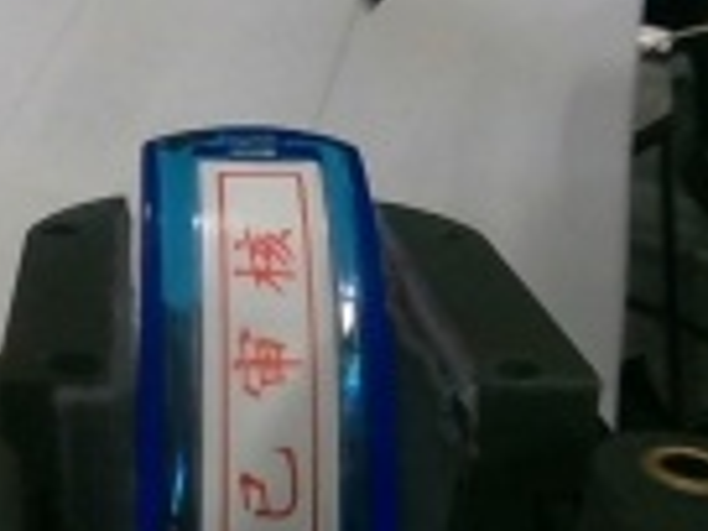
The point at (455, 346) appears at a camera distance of 0.094 metres.
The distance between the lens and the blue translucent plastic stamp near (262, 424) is 0.100 metres.
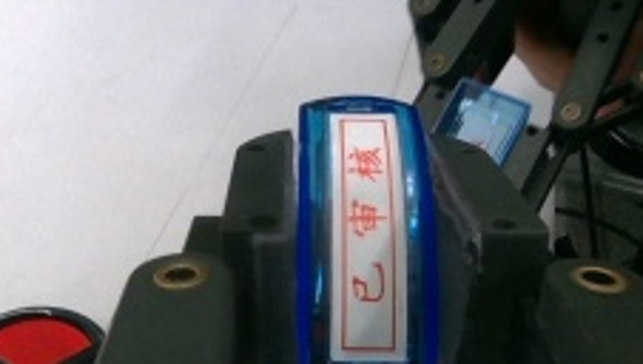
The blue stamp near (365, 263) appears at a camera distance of 0.099 metres.
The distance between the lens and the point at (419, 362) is 0.097 metres.
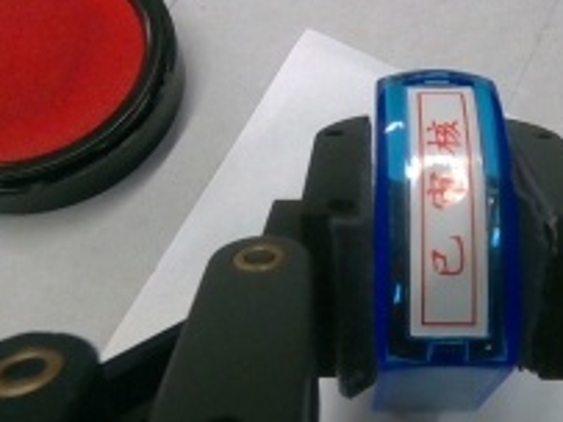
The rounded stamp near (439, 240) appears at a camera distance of 0.089 metres.
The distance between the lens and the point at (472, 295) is 0.088 metres.
